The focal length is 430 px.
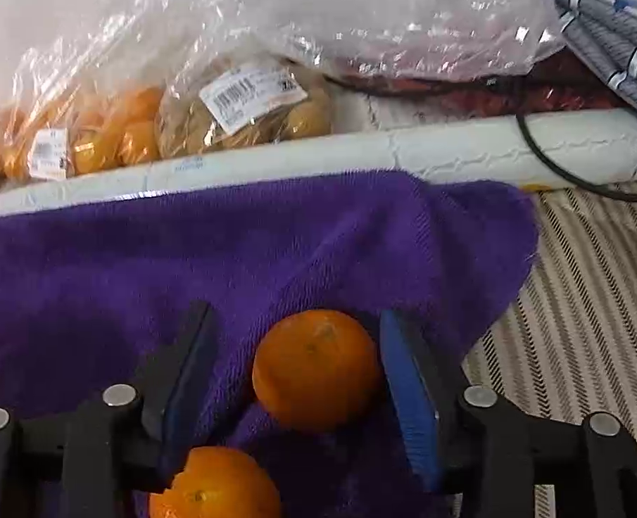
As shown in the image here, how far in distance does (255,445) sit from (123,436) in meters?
0.08

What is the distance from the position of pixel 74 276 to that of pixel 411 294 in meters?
0.17

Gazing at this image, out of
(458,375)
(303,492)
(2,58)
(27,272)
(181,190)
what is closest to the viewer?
(458,375)

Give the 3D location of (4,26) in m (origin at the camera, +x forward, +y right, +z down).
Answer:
(0.268, -0.280, -0.197)

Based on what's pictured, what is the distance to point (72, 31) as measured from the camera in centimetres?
26.8

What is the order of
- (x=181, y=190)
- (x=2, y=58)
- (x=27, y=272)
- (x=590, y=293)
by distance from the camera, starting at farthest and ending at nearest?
(x=2, y=58) > (x=27, y=272) > (x=181, y=190) > (x=590, y=293)

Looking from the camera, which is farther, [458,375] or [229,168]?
[229,168]

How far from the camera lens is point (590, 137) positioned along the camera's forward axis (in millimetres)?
172

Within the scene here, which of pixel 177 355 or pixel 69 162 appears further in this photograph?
pixel 69 162

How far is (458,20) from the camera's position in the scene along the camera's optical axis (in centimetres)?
18.7

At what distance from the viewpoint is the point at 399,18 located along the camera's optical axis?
201 mm

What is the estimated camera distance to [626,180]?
171 mm

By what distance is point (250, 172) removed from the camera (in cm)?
18.8

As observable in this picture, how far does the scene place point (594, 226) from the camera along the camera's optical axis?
0.579 feet

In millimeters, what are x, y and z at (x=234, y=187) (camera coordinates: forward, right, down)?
(182, -36, -30)

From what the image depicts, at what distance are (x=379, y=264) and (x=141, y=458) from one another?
0.352ft

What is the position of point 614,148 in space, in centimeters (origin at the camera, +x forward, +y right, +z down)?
(16.8, 14.3, -4.8)

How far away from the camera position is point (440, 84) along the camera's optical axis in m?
0.22

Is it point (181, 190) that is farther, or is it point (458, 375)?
point (181, 190)

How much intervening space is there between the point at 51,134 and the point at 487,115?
0.29 meters

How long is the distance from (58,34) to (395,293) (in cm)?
32.9

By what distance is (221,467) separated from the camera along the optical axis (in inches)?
4.42

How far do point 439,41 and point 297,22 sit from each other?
3.15 inches
